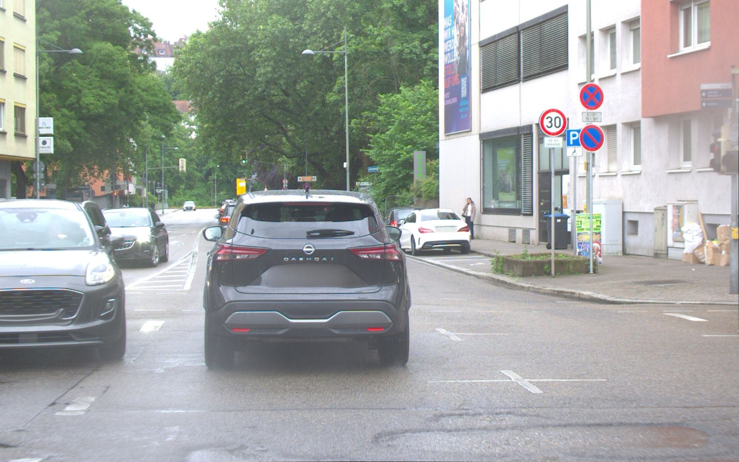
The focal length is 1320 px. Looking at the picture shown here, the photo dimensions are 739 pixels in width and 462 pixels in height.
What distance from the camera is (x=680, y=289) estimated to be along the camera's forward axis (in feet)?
78.1

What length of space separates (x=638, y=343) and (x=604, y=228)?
16.9m

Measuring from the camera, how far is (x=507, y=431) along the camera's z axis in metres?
8.63

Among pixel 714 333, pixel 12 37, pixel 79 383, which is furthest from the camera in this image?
pixel 12 37

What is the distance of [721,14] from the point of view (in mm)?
30192

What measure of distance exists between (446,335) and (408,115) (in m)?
54.0

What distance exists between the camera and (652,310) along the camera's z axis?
1936cm

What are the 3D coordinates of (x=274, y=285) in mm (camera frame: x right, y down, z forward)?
(-750, 480, 10705)

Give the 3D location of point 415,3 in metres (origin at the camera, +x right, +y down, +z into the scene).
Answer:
(2.69, -12.40, 73.99)

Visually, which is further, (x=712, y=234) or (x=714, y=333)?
(x=712, y=234)

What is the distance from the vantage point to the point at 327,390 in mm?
10382

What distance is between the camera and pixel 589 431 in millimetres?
8562

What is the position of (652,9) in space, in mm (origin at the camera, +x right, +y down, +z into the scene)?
(7512, -5663, 34736)

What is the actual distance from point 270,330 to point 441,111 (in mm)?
57598

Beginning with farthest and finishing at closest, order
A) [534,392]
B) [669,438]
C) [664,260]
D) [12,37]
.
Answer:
[12,37], [664,260], [534,392], [669,438]

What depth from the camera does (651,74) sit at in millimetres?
34884

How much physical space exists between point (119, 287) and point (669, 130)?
79.4 feet

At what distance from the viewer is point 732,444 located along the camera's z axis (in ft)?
26.5

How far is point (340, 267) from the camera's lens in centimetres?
1077

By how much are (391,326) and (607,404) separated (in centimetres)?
192

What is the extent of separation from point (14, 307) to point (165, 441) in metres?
3.91

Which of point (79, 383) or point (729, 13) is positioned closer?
point (79, 383)
